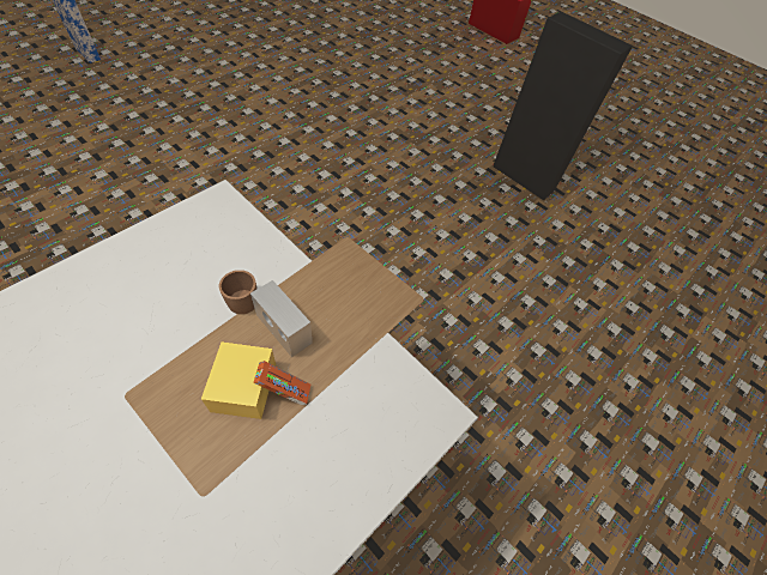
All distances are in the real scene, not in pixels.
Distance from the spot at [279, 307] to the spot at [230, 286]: 159 mm
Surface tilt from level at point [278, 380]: 45 degrees
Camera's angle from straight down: 35 degrees
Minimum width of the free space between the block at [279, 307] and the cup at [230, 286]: 11 mm
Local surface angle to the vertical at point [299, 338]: 1 degree
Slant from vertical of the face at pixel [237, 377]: 90 degrees
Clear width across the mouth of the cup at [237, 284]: 66 mm
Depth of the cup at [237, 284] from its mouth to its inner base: 64 mm
